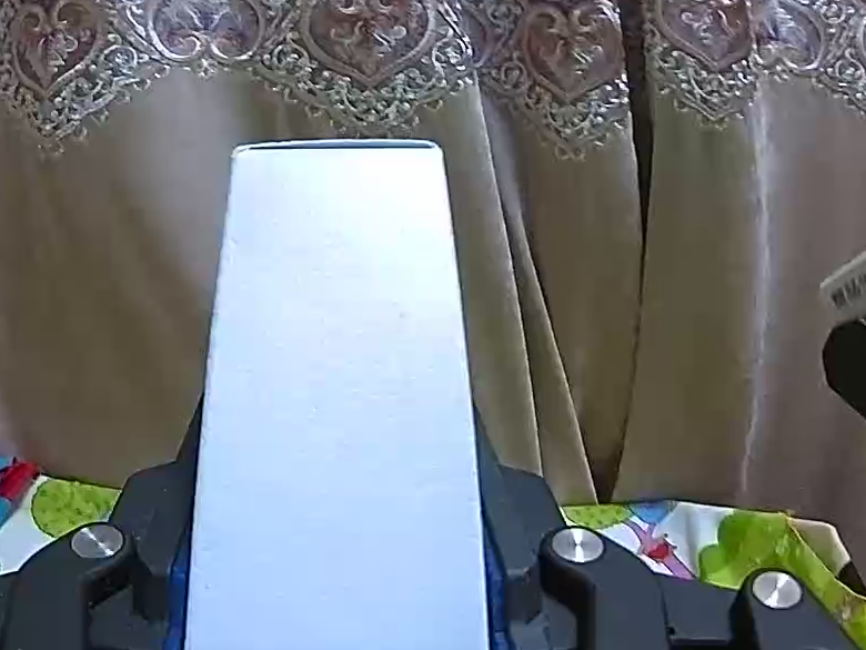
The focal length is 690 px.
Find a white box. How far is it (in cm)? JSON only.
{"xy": [334, 535], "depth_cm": 7.8}
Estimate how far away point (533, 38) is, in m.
0.626
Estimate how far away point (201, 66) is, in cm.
62.3
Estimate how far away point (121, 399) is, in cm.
65.9
